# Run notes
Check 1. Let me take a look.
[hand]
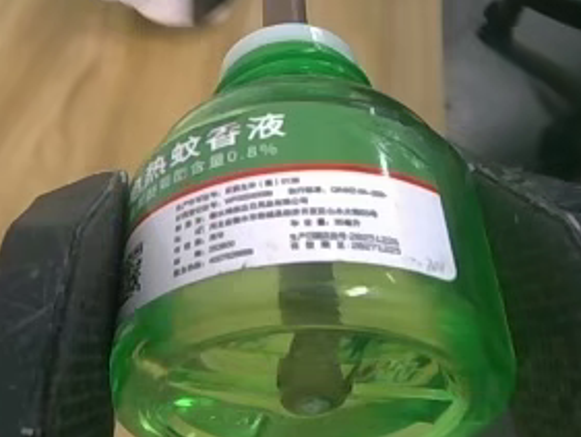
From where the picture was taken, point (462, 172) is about 3.6 in away.
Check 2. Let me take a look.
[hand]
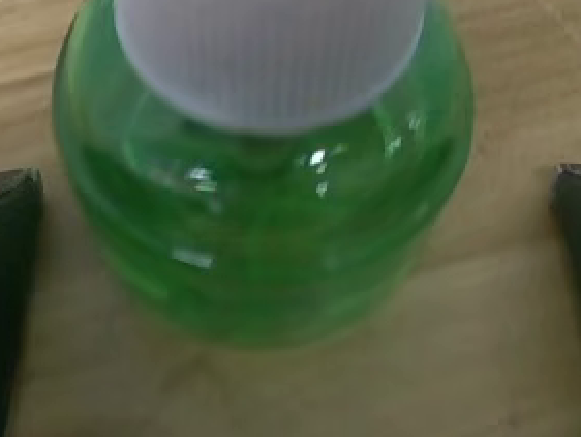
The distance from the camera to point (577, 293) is 4.1 in.
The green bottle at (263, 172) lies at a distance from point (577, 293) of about 2.0 in.
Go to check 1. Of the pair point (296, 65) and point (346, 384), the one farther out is point (296, 65).
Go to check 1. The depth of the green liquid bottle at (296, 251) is 2.9 in.
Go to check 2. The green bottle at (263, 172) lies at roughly 2.8 in from the camera.
